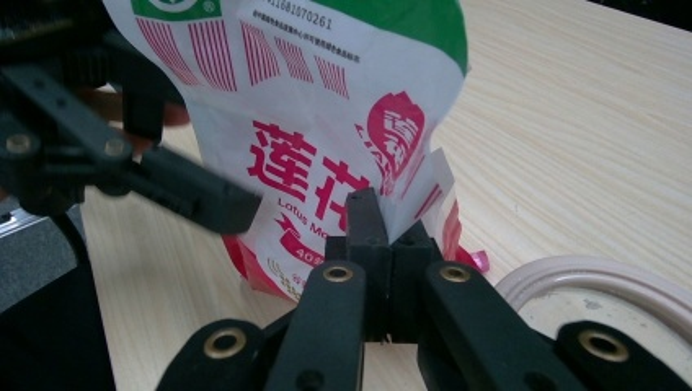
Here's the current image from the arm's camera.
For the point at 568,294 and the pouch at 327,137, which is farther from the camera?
The point at 568,294
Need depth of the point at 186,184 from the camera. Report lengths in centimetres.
Roughly 12.7 cm
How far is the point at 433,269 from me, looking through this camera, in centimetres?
Roughly 7.4 cm
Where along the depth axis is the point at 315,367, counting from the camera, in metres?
Roughly 0.049 m
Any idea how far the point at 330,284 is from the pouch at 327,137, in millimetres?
Roughly 40 mm
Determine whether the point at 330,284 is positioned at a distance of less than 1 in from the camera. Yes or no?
No
